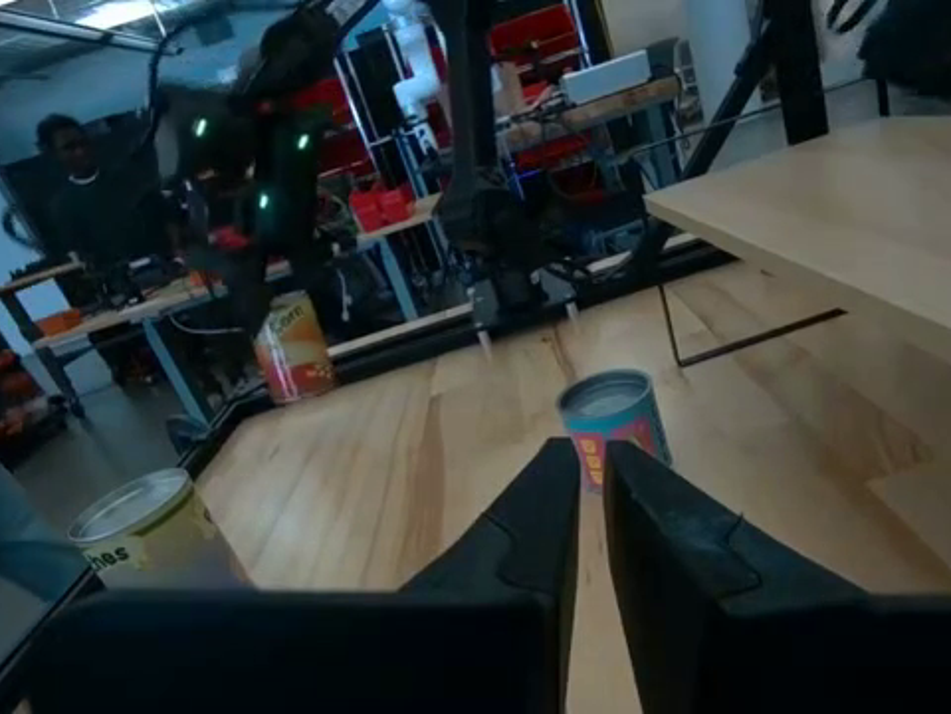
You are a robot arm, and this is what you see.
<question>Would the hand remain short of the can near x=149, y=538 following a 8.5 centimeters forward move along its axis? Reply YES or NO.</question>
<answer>YES</answer>
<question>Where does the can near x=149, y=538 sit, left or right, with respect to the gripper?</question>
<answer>Left</answer>
